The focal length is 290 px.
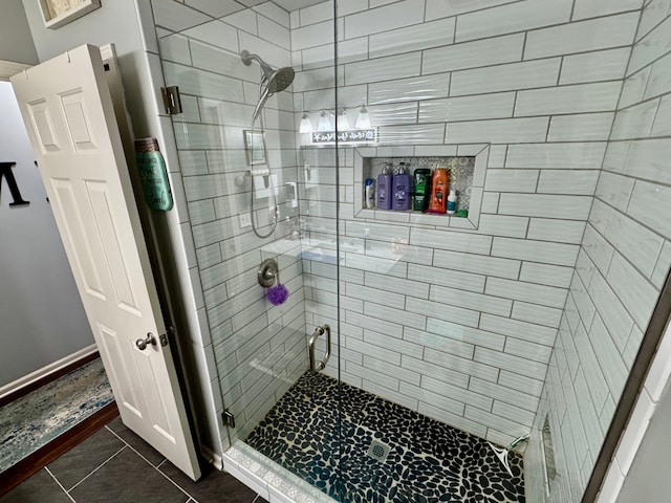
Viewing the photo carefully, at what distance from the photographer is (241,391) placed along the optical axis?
1.67m

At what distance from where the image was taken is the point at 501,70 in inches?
47.8

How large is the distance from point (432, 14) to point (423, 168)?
67 centimetres

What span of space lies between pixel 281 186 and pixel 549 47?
4.50 ft

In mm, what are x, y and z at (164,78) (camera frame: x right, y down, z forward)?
(-620, -628, 1050)

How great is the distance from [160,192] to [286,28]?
1166 millimetres

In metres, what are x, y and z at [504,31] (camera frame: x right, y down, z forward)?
(0.68, -0.89, 1.17)

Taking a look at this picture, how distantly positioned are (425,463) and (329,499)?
1.90ft

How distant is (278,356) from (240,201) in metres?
1.05

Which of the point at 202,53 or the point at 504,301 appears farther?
the point at 504,301

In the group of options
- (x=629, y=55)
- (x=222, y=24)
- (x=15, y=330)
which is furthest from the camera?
(x=15, y=330)

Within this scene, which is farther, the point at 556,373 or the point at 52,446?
the point at 52,446

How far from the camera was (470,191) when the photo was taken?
58.2 inches

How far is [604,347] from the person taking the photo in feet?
2.71

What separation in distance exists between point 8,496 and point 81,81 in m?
2.03

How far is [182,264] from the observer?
1.24 metres

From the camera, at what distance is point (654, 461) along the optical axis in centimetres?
56

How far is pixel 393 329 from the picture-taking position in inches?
73.0

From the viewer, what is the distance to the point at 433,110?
4.57 feet

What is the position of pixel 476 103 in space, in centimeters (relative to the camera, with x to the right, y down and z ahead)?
(63, -66, 129)

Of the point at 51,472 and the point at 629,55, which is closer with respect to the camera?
the point at 629,55

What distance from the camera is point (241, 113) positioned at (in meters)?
1.44

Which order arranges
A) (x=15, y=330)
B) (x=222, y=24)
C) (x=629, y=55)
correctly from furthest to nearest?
(x=15, y=330), (x=222, y=24), (x=629, y=55)
